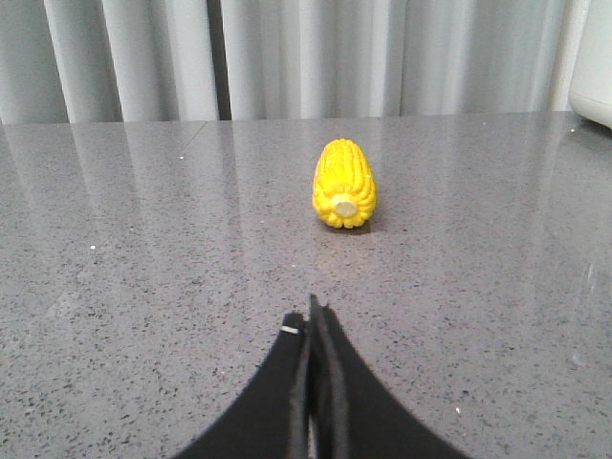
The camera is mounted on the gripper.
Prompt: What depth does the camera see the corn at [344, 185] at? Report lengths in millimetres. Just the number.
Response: 360

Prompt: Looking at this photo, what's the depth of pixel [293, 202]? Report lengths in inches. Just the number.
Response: 17.1

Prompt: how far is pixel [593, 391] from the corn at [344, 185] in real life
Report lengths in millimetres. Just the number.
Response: 204

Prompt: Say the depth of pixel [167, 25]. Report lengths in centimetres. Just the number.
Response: 72.0

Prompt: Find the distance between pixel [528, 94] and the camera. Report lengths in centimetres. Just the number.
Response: 74.9

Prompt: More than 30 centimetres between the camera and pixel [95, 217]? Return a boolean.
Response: true

